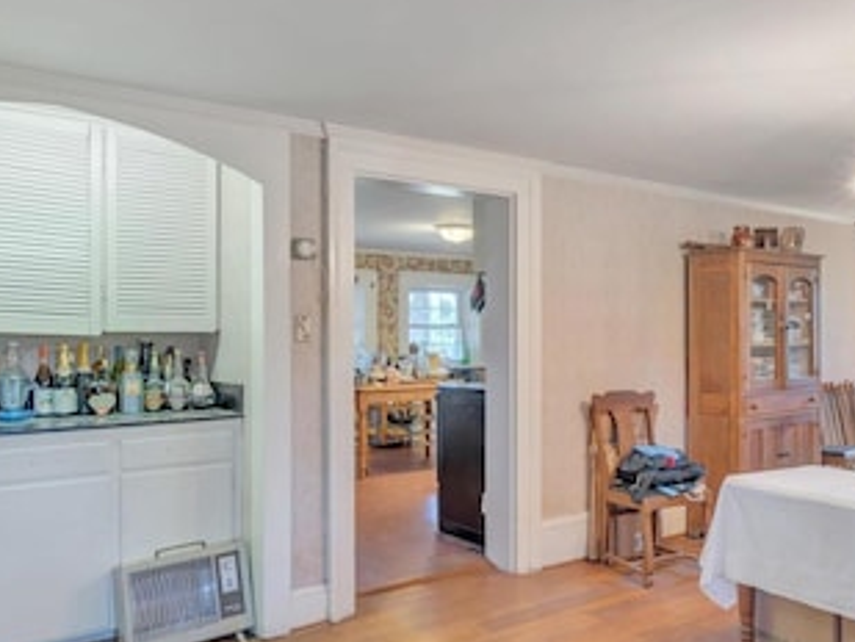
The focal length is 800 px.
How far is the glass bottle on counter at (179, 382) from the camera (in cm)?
374.3
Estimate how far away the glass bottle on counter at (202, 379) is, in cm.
377.1
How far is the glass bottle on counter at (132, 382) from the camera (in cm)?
368.8
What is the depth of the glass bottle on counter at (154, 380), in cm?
373.4
